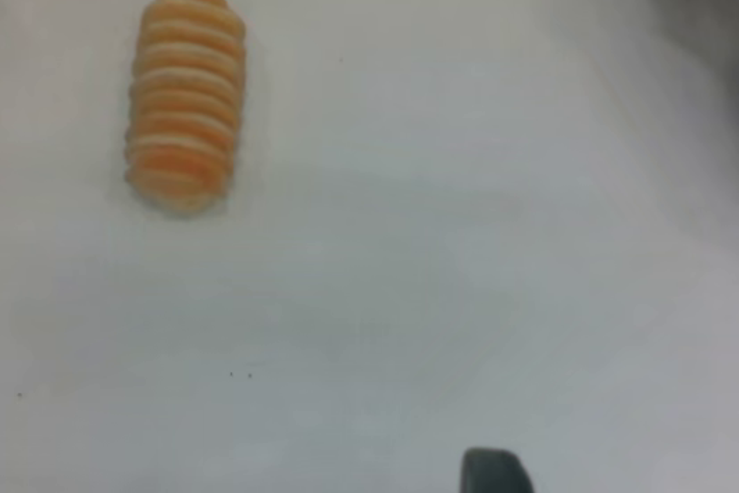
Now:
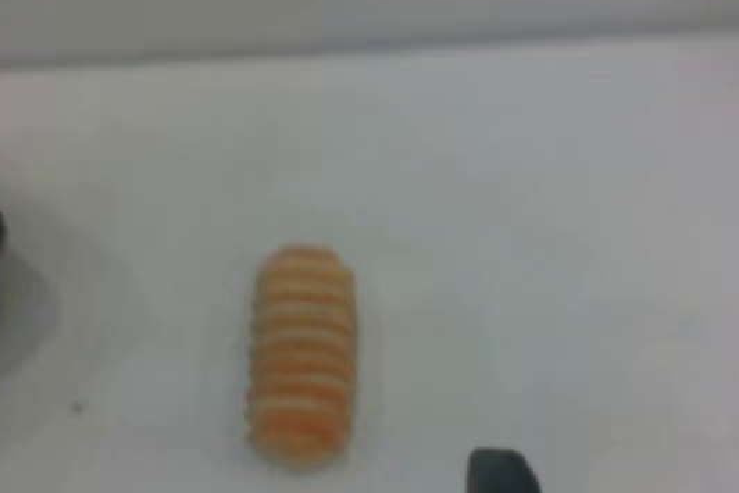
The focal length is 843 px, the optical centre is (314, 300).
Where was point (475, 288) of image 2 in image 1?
[366, 56]
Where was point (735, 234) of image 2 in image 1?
[615, 29]
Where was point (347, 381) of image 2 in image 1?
[232, 127]
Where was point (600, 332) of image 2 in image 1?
[479, 109]
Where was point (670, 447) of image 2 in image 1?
[527, 216]
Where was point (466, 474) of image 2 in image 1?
[339, 227]
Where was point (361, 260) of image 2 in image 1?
[254, 17]
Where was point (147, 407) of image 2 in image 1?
[20, 141]
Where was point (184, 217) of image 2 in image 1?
out of view
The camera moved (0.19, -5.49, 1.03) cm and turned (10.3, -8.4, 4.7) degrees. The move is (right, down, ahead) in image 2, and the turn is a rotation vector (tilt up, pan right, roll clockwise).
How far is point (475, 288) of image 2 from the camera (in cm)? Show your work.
In image 1: (366, 56)
Lens distortion: small
Without the rotation = (366, 56) rotated by (-10.3, 8.4, -4.7) degrees = (474, 203)
Parallax in y = 203 - 288 = -85 px
Pixels from centre = 203 - 300 = -97 px
Depth = (focal length * move down - pixels from centre * move ahead) / parallax = (843 * (-5.49) - (-97) * 1.03) / (-85) = (-4628.07 - (-99.91)) / (-85) = -4528.16 / (-85) = 53.3 cm
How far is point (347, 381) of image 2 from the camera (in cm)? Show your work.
In image 1: (232, 127)
Lens distortion: small
Without the rotation = (232, 127) rotated by (-10.3, 8.4, -4.7) degrees = (349, 283)
Parallax in y = 283 - 381 = -98 px
Pixels from centre = 283 - 300 = -17 px
Depth = (focal length * move down - pixels from centre * move ahead) / parallax = (843 * (-5.49) - (-17) * 1.03) / (-98) = (-4628.07 - (-17.51)) / (-98) = -4610.56 / (-98) = 47.0 cm
